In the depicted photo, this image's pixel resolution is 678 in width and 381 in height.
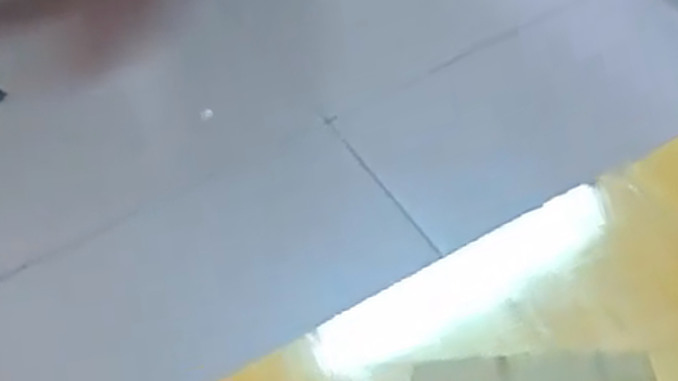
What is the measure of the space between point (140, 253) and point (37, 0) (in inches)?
19.25

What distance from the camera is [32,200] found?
1.257 metres

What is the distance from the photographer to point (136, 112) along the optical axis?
1.354 meters

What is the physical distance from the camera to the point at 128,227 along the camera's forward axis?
4.056 ft

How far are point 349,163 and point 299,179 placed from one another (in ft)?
0.226

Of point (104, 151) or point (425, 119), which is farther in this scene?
point (425, 119)

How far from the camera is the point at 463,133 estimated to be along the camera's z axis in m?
1.500

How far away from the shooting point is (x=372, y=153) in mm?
1501

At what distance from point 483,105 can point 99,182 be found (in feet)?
1.816

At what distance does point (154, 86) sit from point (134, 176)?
13.9 centimetres

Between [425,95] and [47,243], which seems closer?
[47,243]

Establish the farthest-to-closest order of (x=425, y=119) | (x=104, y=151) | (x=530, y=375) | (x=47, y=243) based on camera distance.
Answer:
(x=425, y=119), (x=104, y=151), (x=47, y=243), (x=530, y=375)

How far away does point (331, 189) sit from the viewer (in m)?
1.290

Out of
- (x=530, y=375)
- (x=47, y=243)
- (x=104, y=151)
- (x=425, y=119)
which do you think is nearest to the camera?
(x=530, y=375)

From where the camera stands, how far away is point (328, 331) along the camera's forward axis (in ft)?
1.312

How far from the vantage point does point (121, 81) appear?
1.364 m

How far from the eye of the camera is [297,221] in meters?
1.276

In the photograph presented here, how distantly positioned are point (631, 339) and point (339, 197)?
0.919 meters

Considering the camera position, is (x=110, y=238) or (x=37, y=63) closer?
(x=110, y=238)

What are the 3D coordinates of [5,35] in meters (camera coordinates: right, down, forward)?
(-0.496, -0.230, 1.520)

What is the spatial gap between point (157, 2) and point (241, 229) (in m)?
0.483

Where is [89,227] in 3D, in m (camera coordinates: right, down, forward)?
(-0.299, 0.044, 1.232)

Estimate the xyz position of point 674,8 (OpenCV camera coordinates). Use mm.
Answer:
(484, -263, 1448)
